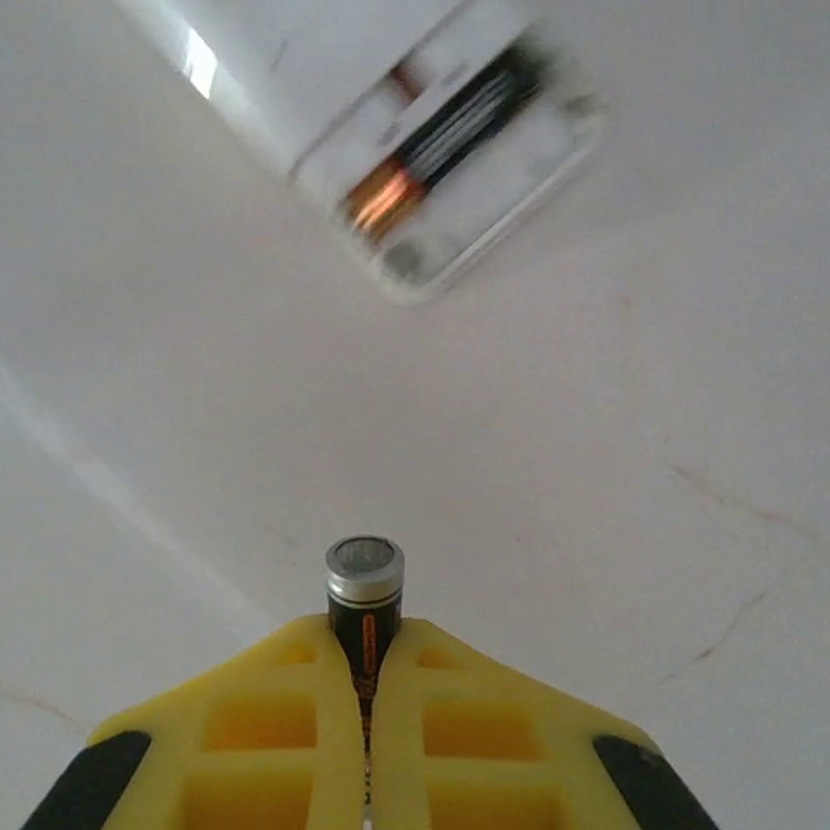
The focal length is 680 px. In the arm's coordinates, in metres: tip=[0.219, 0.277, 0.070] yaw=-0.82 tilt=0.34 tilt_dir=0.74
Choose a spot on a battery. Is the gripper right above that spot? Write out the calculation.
Battery: at (365, 566)
Going straight down, the gripper lands at: (366, 536)
Error right in the picture ~ -0.001 m
Error up in the picture ~ 0.018 m, ignoring height (the point only appears below the landing spot because of the viewpoint)
Picture right, in the arm's axes = (cos(yaw), sin(yaw)) = (cos(-0.82), sin(-0.82)) = (0.682, -0.731)
Picture up, in the arm's axes = (-sin(yaw), cos(yaw)) = (0.731, 0.682)
Move = error right * picture right + error up * picture up = -0.001 * (0.682, -0.731) + 0.018 * (0.731, 0.682) = (0.012, 0.013) m
Target = tip + move = (0.219, 0.277) + (0.012, 0.013) = (0.231, 0.290) m
Length of the move = sqrt(0.012**2 + 0.013**2) = 0.018 m
Lined up (within 0.02 m)? 0.018 < 0.02, so yes
